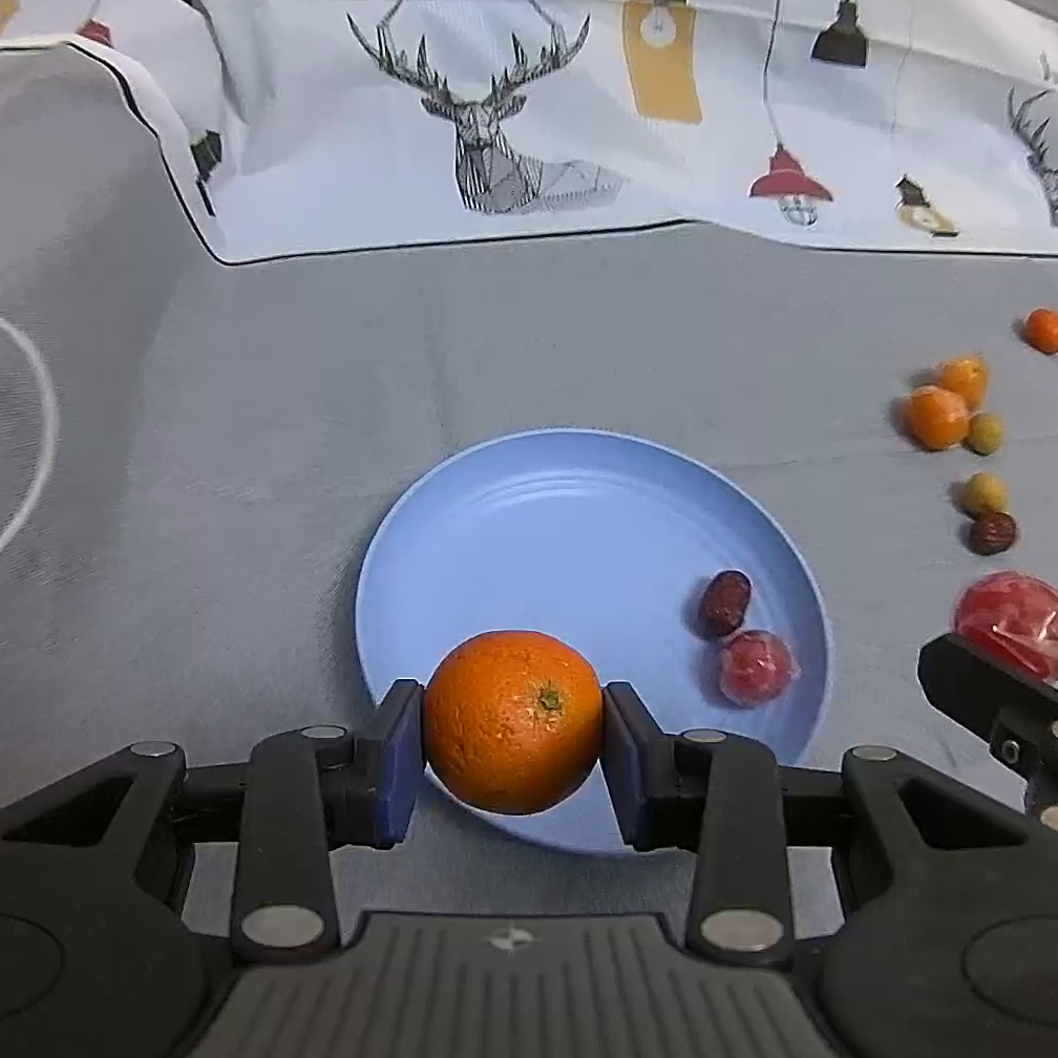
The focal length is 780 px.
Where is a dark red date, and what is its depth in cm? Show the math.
Pixel: (722, 600)
Endpoints: (711, 639), (734, 570)
Size in pixels = √((734 − 711)² + (639 − 570)²) = 73 px
Actual size ≈ 3.2 cm
Distance = focal length × actual size / size in pixels = 780 × 3.2 / 73 = 34.2 cm
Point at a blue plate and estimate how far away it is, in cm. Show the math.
Pixel: (542, 535)
Endpoints: (369, 547), (825, 617)
Size in pixels = √((825 − 369)² + (617 − 547)²) = 461 px
Actual size ≈ 19.6 cm
Distance = focal length × actual size / size in pixels = 780 × 19.6 / 461 = 33.2 cm
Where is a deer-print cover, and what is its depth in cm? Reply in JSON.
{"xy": [647, 84], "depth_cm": 54.3}
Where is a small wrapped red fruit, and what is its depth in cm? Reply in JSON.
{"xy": [757, 669], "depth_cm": 29.7}
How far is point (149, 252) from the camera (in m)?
0.363
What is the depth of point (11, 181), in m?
0.259
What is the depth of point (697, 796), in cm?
9.5
